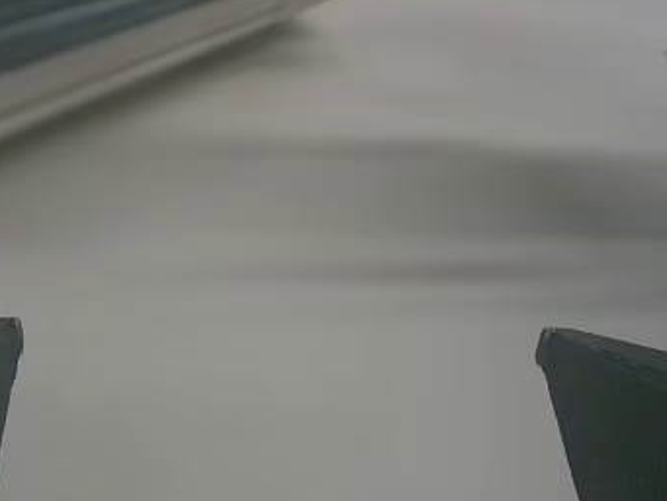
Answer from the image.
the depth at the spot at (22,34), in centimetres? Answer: Maybe 27.9 centimetres.
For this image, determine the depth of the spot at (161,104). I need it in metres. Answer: I'd estimate 0.368 metres.
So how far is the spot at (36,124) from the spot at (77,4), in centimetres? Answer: Somewhere around 5.1 centimetres.
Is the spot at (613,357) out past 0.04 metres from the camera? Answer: Yes
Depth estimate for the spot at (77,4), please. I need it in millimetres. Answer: Close to 295 millimetres.
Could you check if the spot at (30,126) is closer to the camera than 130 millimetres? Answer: No
